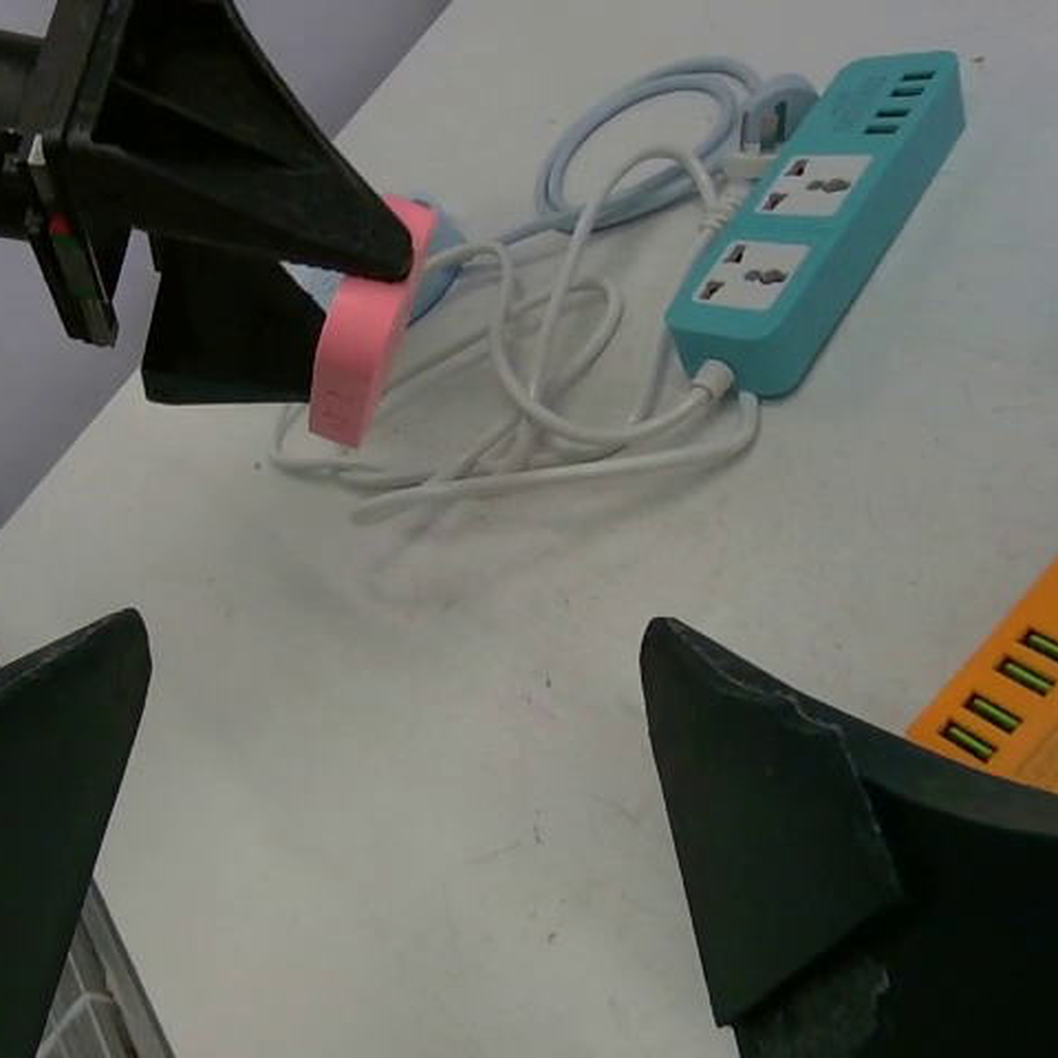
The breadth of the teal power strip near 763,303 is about 0.06 m.
